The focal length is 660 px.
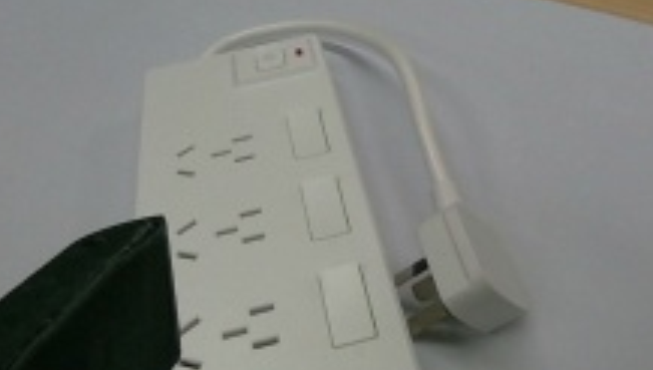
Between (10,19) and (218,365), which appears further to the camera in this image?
(10,19)

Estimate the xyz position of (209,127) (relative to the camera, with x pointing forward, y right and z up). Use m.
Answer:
(0.284, -0.048, 0.024)

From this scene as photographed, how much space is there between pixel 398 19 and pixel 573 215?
0.17 m

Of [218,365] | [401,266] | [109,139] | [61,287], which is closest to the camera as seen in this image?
[61,287]

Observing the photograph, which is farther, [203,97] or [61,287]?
[203,97]

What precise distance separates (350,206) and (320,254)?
0.02 meters

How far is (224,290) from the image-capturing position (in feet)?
0.71

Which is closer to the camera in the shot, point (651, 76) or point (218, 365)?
point (218, 365)

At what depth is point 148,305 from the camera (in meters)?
0.09

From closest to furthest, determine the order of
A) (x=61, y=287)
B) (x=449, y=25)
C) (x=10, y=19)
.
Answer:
1. (x=61, y=287)
2. (x=449, y=25)
3. (x=10, y=19)

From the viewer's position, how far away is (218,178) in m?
0.26

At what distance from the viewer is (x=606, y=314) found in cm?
21.0

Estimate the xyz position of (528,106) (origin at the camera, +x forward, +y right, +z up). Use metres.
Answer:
(0.295, 0.094, 0.036)

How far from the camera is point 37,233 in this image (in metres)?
0.29

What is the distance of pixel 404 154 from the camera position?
0.29 m

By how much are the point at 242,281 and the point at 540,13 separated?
23.1 centimetres

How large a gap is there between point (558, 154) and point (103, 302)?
22.9 centimetres

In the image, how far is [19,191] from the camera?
0.32 metres

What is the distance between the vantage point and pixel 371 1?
387 mm

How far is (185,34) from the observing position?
39.6 cm

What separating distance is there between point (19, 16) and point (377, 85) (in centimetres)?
25.9

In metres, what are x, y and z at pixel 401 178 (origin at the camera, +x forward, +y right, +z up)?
(0.277, 0.033, 0.002)

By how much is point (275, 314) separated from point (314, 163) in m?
0.07
